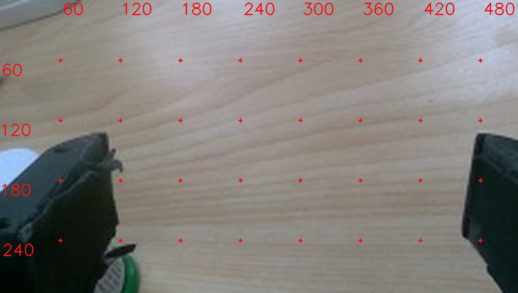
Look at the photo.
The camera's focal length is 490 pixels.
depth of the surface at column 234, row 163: 18.2 cm
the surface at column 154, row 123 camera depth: 21.9 cm
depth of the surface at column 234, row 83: 22.0 cm
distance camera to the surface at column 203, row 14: 28.4 cm
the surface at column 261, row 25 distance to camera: 25.0 cm
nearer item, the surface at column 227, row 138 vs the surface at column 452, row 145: The surface at column 452, row 145
